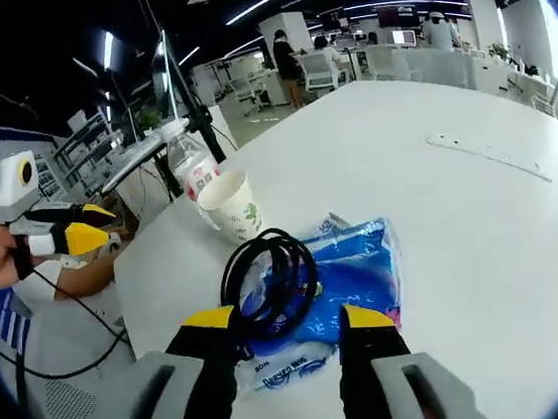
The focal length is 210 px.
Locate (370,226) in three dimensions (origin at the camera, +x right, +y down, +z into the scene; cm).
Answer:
(8.7, 1.6, 19.0)

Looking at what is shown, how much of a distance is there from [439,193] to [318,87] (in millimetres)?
2828

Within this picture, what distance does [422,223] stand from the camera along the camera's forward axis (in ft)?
0.681

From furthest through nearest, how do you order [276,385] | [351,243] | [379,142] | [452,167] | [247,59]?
[247,59] → [379,142] → [452,167] → [351,243] → [276,385]

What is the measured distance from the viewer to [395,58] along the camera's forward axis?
0.729 meters

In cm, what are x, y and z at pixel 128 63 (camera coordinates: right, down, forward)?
(-348.3, -340.7, 310.3)

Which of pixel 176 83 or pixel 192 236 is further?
pixel 176 83

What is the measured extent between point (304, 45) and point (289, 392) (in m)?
4.920

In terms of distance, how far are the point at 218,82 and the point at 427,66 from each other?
5.119 m

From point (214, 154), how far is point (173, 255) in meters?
0.426

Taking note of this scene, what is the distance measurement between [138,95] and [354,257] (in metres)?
5.636

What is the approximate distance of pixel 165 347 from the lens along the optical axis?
192 millimetres

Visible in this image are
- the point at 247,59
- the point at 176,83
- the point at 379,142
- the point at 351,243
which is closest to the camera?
the point at 351,243

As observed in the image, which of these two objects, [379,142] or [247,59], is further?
[247,59]

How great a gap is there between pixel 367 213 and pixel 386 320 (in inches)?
7.39

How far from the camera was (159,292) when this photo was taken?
0.266m

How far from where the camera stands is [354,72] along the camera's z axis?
9.385ft

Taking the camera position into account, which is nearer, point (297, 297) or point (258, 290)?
point (297, 297)

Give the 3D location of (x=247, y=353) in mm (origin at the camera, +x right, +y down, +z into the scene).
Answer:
(-27, 122, 149)

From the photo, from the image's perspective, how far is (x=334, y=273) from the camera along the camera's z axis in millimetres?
172

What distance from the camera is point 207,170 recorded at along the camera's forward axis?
0.273 metres

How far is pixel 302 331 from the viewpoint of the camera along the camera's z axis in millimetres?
156

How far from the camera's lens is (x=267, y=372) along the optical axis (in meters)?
0.142
